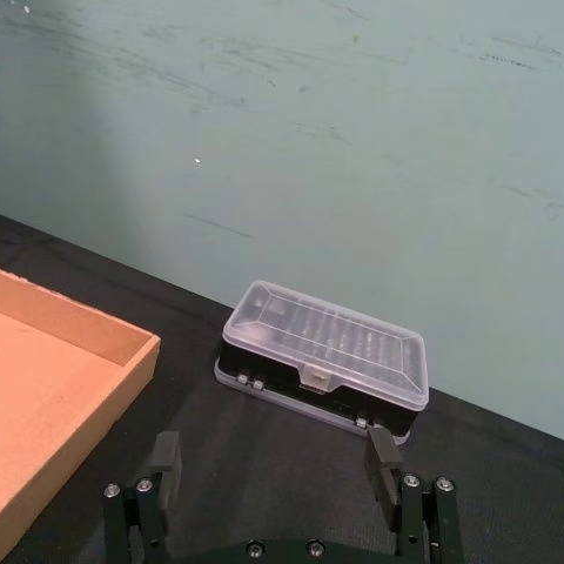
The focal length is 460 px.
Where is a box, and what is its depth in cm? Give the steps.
Location: (331, 363)
Endpoints: (224, 327), (428, 396)
Span in the image = sqrt((428 - 224)^2 + (396 - 327)^2) = 215 px
Physical span ≈ 15.3 cm
Distance = focal length * physical span / span in the image = 460 * 15.3 / 215 = 32.7 cm
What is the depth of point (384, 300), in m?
0.673
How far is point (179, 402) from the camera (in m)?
0.335
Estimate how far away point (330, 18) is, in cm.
55.0
